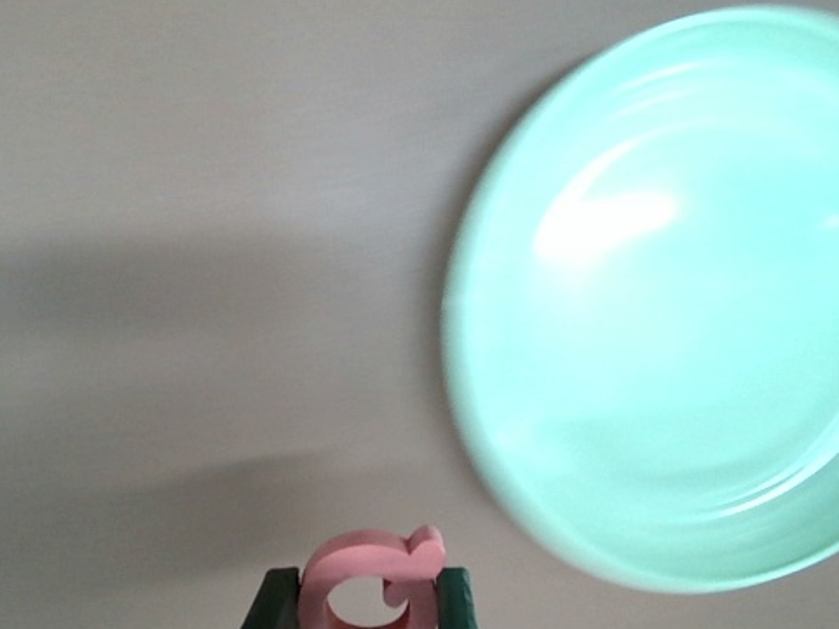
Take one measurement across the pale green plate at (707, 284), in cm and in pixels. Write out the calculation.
True size ≈ 19.9 cm
Edge pixels: (703, 14), (703, 589)
Size in pixels = 589 - 14 = 575 px
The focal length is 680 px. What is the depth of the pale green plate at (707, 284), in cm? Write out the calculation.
Depth = focal length * true size / size in pixels = 680 * 19.9 / 575 = 23.5 cm
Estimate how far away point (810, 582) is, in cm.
27.9
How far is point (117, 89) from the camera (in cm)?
21.2
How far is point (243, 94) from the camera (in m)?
0.22
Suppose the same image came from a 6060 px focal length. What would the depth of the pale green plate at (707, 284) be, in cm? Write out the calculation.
Depth = focal length * true size / size in pixels = 6060 * 19.9 / 575 = 209.7 cm
